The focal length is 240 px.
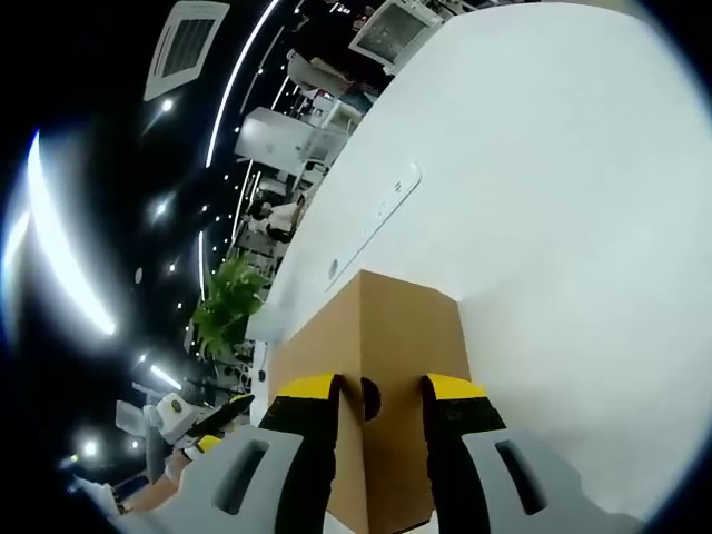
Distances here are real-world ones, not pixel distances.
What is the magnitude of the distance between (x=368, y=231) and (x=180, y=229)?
545.1cm

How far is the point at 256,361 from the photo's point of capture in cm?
132.0

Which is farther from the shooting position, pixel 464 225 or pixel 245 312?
pixel 245 312

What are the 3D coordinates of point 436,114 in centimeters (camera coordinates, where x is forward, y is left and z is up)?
(29.3, -10.0, 24.3)

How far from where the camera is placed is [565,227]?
11.3cm

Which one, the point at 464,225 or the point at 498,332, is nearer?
the point at 498,332

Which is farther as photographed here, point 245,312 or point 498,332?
point 245,312

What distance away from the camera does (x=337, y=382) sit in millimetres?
105

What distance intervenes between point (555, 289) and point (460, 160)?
17.5 cm

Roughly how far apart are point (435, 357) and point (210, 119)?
5.391 metres

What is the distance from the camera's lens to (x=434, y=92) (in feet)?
1.047

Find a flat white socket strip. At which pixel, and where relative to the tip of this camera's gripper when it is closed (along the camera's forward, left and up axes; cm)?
(373, 217), offset (24.4, 0.9, 14.2)

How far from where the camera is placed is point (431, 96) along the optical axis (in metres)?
0.325

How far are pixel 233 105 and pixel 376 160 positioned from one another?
5.500 meters

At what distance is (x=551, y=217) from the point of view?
124mm

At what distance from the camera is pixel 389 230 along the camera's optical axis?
0.314m

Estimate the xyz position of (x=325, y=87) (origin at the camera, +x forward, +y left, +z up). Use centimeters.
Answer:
(182.2, 47.4, 188.2)

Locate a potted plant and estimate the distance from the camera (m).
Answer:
(228, 306), 0.634 m

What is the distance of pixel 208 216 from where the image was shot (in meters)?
4.582
